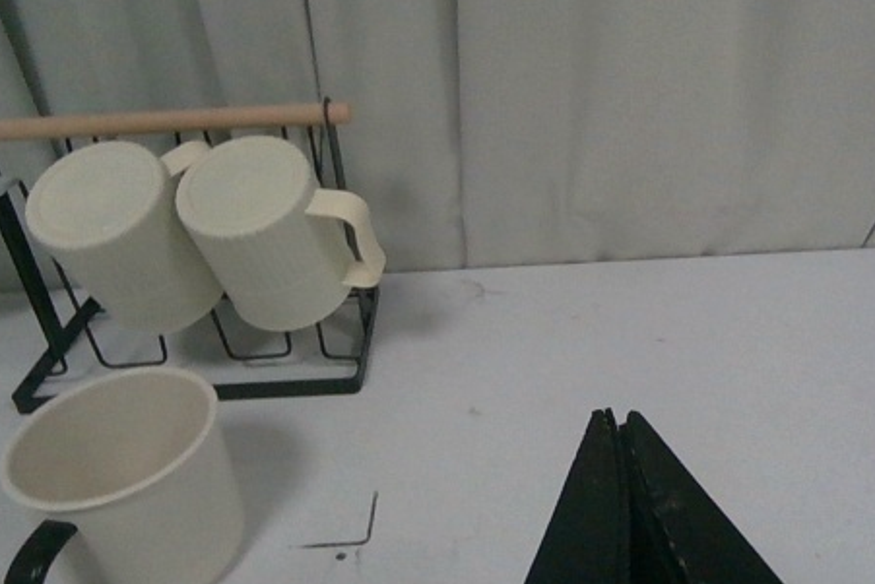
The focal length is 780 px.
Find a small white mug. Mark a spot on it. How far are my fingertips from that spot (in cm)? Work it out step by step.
Where the fingertips would meet: at (584, 425), depth ≈ 10.0 cm
Small white mug: at (101, 212), depth ≈ 40.9 cm
Ahead = object depth − fingertip depth = 40.9 − 10.0 = 30.9 cm
Right of the fingertips ≈ -23.2 cm
Down from the fingertips ≈ -4.3 cm
Straight-line distance = √(ahead² + right² + down²) = √(30.9² + (-23.2)² + (-4.3)²) = 38.9 cm
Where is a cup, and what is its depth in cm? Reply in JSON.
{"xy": [119, 460], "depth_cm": 40.4}
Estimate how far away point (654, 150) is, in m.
0.580
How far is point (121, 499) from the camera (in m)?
0.320
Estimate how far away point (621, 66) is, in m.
0.536
